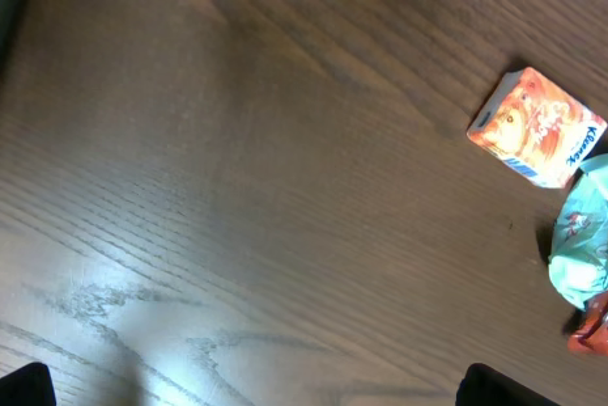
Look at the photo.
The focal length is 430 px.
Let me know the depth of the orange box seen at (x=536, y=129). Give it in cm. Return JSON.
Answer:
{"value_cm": 28}
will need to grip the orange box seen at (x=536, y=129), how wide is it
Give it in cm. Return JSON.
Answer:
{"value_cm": 7}
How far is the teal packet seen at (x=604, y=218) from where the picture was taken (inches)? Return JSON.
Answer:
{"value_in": 12}
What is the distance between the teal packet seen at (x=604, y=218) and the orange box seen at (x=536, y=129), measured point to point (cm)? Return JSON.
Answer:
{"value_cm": 9}
